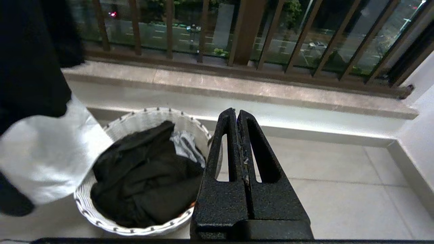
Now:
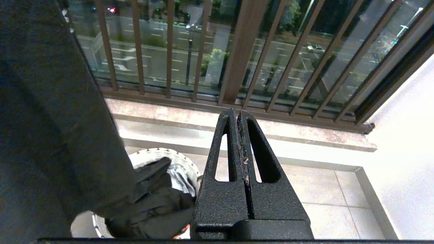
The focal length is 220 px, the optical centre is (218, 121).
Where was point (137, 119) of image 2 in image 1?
[133, 84]
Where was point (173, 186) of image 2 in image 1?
[177, 153]
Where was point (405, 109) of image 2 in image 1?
out of view
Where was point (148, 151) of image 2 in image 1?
[145, 112]
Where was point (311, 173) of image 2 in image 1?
[337, 148]
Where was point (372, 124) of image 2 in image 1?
[410, 86]
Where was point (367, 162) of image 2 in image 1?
[405, 132]
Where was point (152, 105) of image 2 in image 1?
[150, 68]
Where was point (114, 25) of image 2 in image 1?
out of view
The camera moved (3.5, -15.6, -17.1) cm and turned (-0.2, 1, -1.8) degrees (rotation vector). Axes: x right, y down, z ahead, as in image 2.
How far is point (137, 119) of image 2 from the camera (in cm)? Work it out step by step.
Match in image 1: (133, 84)
Lens distortion: small
With the camera's turn undone = (133, 84) rotated by (0.2, -1, 1.8) degrees = (130, 80)
Shift in y = 80 - 119 = -39 px
Pixels from centre = 80 - 121 = -41 px
Depth = (focal length * move down - pixels from centre * move ahead) / shift = (220 * (-15.6) - (-41) * (-17.1)) / (-39) = (-3432 - 701.1) / (-39) = -4133.1 / (-39) = 106.0 cm
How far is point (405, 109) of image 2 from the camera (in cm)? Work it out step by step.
Match in image 1: out of view, so can't triangulate
Depth ~ 103.9 cm
